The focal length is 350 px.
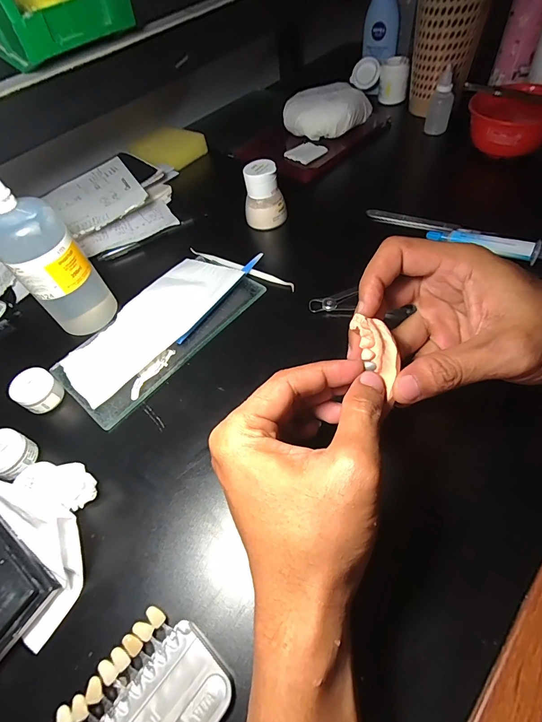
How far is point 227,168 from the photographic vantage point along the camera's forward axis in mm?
575

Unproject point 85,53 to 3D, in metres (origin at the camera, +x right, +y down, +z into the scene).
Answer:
(-0.161, -0.267, 0.306)

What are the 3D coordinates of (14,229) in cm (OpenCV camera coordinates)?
(-20.2, -10.4, 27.8)

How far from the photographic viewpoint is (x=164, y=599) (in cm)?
21.6

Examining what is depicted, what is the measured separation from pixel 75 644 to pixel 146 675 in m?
0.05

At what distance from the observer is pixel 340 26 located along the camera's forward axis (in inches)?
25.36

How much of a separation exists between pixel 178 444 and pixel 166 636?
0.12 meters

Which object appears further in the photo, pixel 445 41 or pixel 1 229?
pixel 445 41

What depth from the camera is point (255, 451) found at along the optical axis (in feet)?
0.55

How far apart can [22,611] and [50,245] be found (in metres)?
0.26

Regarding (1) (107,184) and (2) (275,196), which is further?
(1) (107,184)

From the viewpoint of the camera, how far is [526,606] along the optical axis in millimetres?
193

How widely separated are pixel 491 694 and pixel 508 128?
0.50 metres

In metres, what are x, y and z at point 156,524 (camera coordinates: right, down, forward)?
(-0.080, 0.114, 0.247)

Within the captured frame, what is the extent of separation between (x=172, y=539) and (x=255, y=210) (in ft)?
1.14

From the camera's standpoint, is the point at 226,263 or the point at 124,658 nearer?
the point at 124,658

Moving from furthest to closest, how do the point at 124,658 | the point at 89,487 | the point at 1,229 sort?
the point at 1,229 > the point at 89,487 > the point at 124,658

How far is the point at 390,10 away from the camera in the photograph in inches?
20.76

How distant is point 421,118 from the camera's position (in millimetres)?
536

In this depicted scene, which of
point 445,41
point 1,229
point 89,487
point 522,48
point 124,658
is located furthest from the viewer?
point 522,48

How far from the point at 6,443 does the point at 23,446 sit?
0.035ft

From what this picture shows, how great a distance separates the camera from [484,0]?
428 millimetres

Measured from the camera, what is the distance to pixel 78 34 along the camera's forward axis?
28.1 cm
